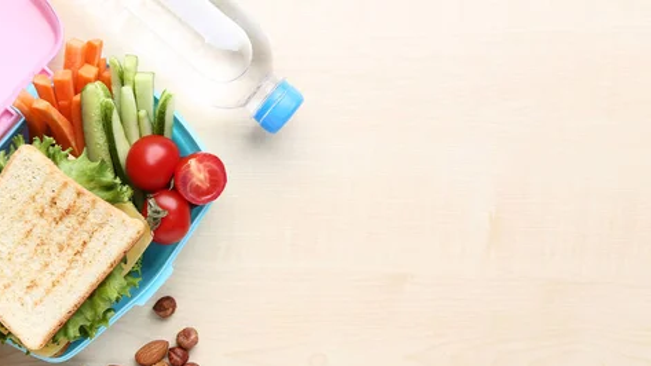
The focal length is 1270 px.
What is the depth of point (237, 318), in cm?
74.8
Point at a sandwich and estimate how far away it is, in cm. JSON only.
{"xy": [40, 248], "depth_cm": 69.5}
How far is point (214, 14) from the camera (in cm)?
73.5
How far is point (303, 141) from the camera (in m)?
0.74
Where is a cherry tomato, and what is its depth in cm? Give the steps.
Location: (152, 163)
Endpoints: (138, 187), (165, 138)
Size in pixels = √((165 - 138)² + (187 - 138)²) = 56 px
Real size ≈ 3.1 cm
Distance from the camera = focal length · real size / size in pixels = 1270 · 3.1 / 56 = 70.3 cm
